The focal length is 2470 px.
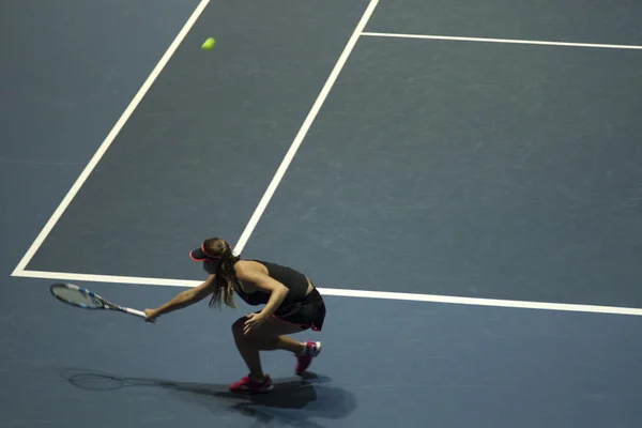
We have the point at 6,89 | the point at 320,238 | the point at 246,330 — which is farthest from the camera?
the point at 6,89

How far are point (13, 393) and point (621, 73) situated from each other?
32.3ft

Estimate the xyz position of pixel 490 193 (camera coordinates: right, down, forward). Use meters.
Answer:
(1.49, -0.18, 21.64)

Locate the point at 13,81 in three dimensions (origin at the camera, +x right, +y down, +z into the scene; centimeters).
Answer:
(-316, -136, 2537)

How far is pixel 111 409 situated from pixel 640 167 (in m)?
7.06

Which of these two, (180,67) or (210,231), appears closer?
(210,231)

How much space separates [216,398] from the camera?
56.4 ft

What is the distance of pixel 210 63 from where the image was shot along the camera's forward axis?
25.8 meters

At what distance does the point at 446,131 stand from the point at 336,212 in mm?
2634

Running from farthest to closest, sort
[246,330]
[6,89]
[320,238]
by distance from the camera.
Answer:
[6,89] > [320,238] > [246,330]

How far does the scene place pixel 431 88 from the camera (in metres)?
24.8

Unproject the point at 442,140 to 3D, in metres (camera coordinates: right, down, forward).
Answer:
(1.14, -0.69, 23.23)

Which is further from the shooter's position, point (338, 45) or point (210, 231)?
point (338, 45)

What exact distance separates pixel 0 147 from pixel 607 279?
659 centimetres

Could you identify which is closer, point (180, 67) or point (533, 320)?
point (533, 320)

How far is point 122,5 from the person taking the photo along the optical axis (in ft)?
93.0

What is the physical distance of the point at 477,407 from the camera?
16937 millimetres

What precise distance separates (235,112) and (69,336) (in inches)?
240

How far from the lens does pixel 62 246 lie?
67.3 feet

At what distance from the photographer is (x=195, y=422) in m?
16.7

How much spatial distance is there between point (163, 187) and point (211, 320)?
11.4 feet

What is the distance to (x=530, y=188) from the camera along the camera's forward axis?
71.4ft

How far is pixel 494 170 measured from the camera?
73.1ft
